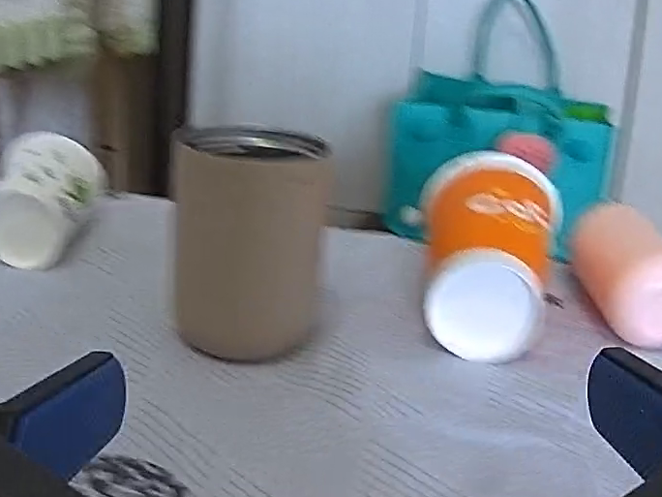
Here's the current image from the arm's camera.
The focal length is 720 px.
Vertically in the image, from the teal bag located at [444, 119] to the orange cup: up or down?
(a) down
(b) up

a

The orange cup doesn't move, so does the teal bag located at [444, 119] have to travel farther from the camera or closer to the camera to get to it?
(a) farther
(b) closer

b

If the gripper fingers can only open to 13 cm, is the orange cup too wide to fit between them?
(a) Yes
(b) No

b

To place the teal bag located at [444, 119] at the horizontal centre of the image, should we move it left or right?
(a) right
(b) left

b

